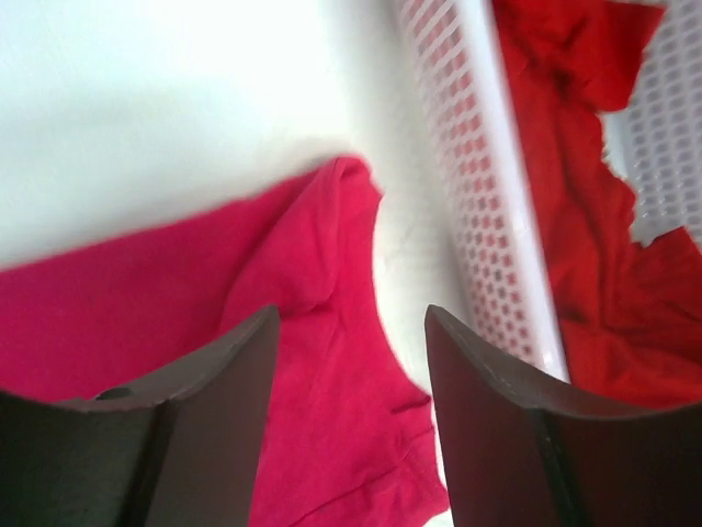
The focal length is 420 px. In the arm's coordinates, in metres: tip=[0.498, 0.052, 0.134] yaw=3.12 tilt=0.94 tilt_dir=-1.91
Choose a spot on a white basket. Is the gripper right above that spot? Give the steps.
White basket: at (654, 139)
Spot straight below the gripper: (284, 295)
Error right in the image ≈ 0.291 m
Error up in the image ≈ 0.114 m
Image right, in the arm's axes = (cos(yaw), sin(yaw)) = (cos(3.12), sin(3.12)) = (-1.000, 0.022)
Image up, in the arm's axes = (-sin(yaw), cos(yaw)) = (-0.022, -1.000)
Move = error right × image right + error up × image up = 0.291 × (-1.000, 0.022) + 0.114 × (-0.022, -1.000) = (-0.294, -0.108) m
New position = tip + move = (0.498, 0.052) + (-0.294, -0.108) = (0.204, -0.056) m
Length of the move = √((-0.294)² + (-0.108)²) = 0.313 m
Lined up (within 0.02 m)? 0.313 ≥ 0.02, so no
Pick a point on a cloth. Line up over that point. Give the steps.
Cloth: at (93, 317)
Spot straight below the gripper: (284, 295)
Error right in the image ≈ -0.097 m
Error up in the image ≈ -0.009 m
Image right, in the arm's axes = (cos(yaw), sin(yaw)) = (cos(3.12), sin(3.12)) = (-1.000, 0.022)
Image up, in the arm's axes = (-sin(yaw), cos(yaw)) = (-0.022, -1.000)
Move = error right × image right + error up × image up = -0.097 × (-1.000, 0.022) + (-0.009) × (-0.022, -1.000) = (0.097, 0.007) m
New position = tip + move = (0.498, 0.052) + (0.097, 0.007) = (0.595, 0.059) m
Length of the move = √(0.097² + 0.007²) = 0.097 m
Lined up to begin with (within 0.02 m)? 0.097 ≥ 0.02, so no
